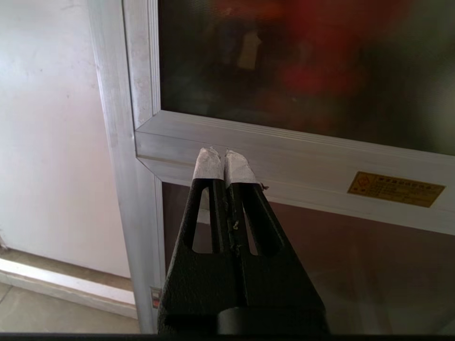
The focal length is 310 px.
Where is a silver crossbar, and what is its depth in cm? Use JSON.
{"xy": [317, 161], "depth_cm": 33.1}
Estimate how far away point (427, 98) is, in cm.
26.8
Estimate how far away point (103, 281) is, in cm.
107.1
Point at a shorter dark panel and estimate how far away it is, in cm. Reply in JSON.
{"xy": [341, 270], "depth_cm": 43.2}
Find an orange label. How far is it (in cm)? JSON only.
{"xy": [396, 188], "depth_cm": 32.6}
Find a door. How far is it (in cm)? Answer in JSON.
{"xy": [317, 62], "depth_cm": 27.3}
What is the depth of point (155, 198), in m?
0.43
